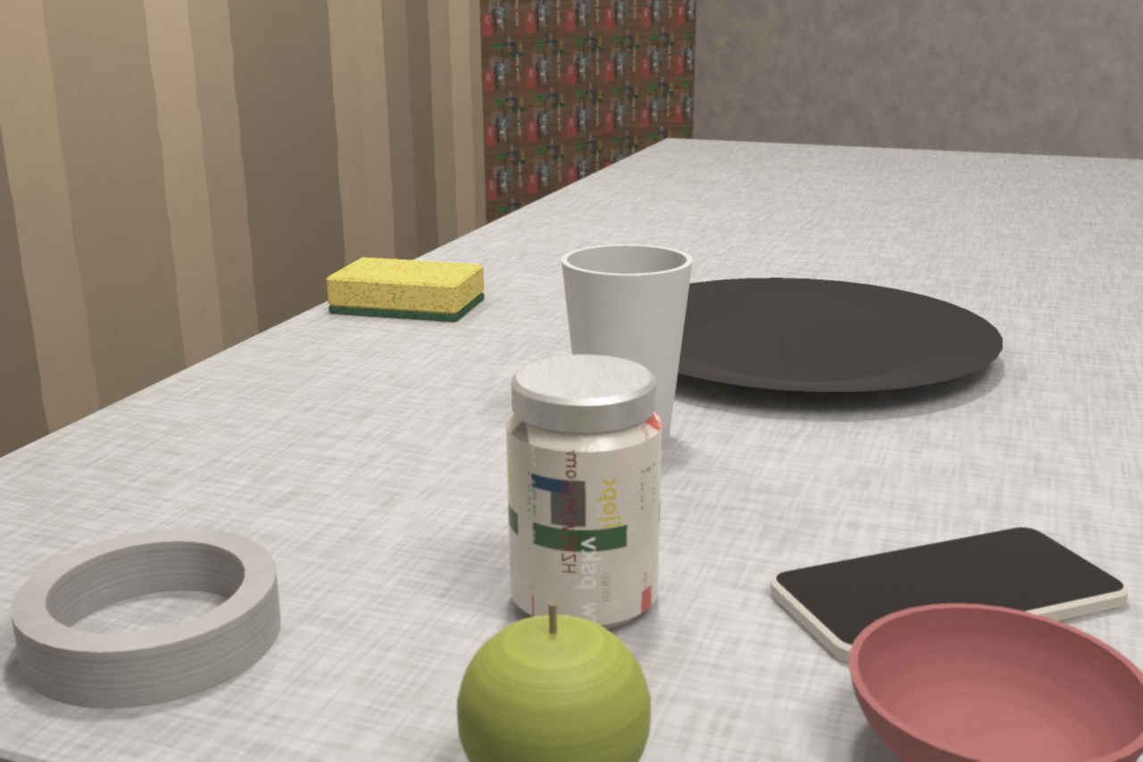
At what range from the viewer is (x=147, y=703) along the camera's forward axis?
44.9 centimetres

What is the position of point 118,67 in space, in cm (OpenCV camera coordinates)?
(-43.4, -30.1, 116.4)

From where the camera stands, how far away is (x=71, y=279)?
1137 millimetres

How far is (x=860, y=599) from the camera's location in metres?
0.504

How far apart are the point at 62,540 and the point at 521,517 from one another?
0.789 feet

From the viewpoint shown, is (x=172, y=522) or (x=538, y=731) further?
(x=172, y=522)

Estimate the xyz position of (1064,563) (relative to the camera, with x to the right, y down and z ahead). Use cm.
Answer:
(21.6, 8.0, 53.2)

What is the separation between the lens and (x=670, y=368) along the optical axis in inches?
26.02

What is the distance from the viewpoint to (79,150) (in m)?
1.129

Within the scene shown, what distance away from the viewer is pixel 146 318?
1241mm

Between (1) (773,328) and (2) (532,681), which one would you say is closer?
(2) (532,681)

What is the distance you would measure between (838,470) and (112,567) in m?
0.364

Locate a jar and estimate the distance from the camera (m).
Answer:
(584, 488), 0.469 m

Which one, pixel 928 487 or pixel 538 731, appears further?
pixel 928 487

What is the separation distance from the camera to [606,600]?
1.597 ft

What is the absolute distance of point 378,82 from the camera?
1.625 metres

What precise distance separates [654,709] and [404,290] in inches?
21.03

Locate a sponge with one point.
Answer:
(406,289)

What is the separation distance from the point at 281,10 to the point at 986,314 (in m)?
0.889
